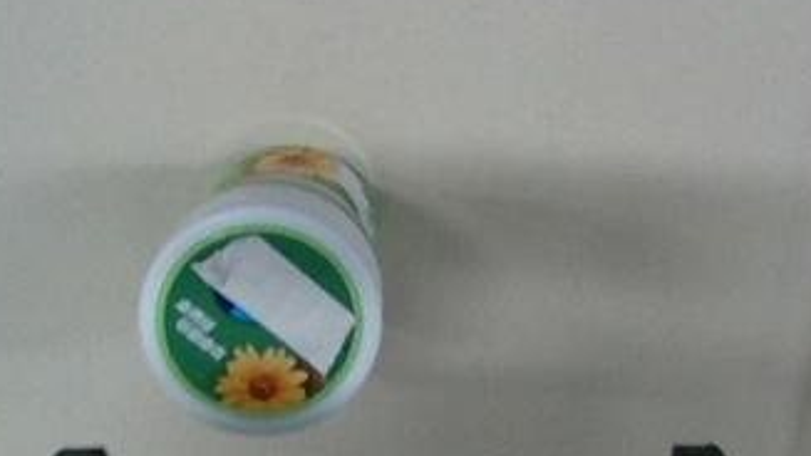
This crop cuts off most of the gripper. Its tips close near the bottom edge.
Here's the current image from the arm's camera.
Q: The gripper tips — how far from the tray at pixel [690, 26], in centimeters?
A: 18.4
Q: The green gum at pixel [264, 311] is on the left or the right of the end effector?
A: left
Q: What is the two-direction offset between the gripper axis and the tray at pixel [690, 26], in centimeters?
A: right: 8.2, up: 6.5
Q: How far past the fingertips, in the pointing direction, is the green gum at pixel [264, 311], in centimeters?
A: 5.9
